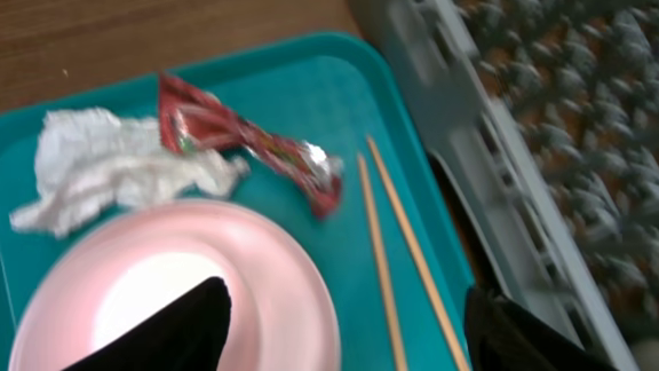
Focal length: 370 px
To slide the small pale pink round bowl at column 189, row 241 to the nearest side edge of the photo, which way should it move, right or left?
left
If a hook dragged the small pale pink round bowl at column 189, row 241 horizontally until it lined up with the picture's centre, would it move left or right?
right
